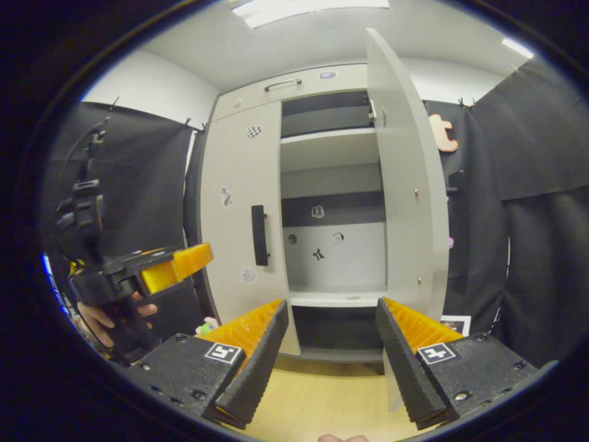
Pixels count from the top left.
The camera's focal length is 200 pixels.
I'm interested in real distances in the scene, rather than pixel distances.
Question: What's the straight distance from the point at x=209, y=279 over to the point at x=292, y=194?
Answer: 0.440 meters

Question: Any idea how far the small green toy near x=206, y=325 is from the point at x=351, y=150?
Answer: 0.942 meters

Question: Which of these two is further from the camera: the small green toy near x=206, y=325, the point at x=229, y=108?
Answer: the small green toy near x=206, y=325

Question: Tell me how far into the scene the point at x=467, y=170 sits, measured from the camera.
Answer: 0.684 meters

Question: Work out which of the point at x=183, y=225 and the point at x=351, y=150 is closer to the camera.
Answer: the point at x=351, y=150

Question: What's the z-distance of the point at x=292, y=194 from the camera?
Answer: 0.730 meters

